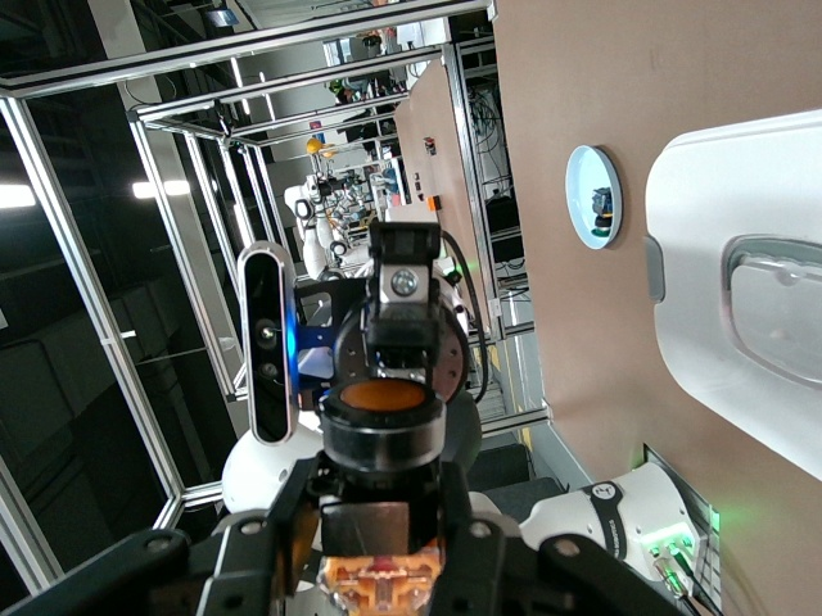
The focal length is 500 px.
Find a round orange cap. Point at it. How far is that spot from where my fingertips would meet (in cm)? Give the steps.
Where the fingertips would meet: at (381, 490), depth: about 16.4 cm
Round orange cap: at (382, 398), depth: about 14.9 cm
Ahead = object depth - fingertip depth = 14.9 - 16.4 = -1.5 cm
Right of the fingertips: about 0.1 cm
Down from the fingertips: about -3.3 cm
Straight-line distance = sqrt(ahead^2 + right^2 + down^2) = sqrt((-1.5)^2 + 0.1^2 + (-3.3)^2) = 3.6 cm
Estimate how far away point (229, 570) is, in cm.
10.1
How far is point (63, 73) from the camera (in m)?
1.118
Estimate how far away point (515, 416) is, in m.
1.583
